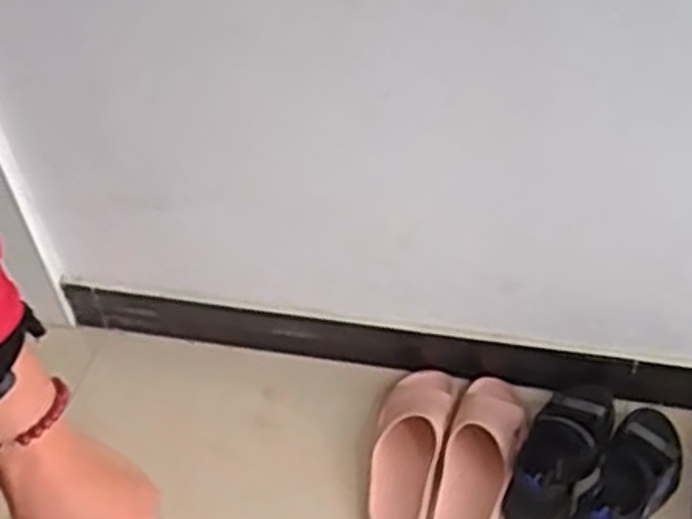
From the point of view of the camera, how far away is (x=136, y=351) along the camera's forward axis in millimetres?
1474

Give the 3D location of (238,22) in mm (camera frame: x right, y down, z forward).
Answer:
(-121, -270, 1046)

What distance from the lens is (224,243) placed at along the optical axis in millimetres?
1315

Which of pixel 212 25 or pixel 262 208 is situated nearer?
pixel 212 25

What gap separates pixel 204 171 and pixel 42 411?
0.774 m

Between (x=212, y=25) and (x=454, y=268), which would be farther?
(x=454, y=268)

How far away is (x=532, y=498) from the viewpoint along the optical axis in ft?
3.995

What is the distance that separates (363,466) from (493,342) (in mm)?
252

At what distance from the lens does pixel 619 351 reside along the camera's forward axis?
126.3 centimetres

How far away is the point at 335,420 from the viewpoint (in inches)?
54.04

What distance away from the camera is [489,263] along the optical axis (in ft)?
4.000

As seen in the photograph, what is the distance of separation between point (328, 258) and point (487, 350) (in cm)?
27.1

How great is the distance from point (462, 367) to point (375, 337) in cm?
13.7

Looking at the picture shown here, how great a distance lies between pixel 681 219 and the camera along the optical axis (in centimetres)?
107.6

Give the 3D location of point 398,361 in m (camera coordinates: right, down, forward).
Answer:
(0.082, 0.151, 1.408)

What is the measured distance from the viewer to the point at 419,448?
1.309 m

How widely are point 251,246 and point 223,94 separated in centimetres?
25.2

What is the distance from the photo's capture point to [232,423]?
137.5 cm

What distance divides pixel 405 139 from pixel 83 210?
1.616ft

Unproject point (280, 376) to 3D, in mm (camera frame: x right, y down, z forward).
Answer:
(-94, 173, 1421)
